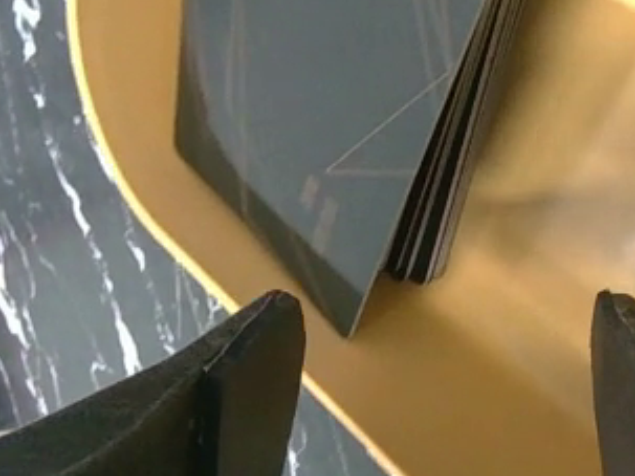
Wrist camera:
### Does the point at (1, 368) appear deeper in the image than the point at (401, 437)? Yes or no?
yes

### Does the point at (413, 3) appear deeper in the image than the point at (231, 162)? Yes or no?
no

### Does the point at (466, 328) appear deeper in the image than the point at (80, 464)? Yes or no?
yes

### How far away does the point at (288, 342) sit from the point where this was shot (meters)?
0.137 m

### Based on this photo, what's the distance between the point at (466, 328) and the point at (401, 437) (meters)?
0.032 m

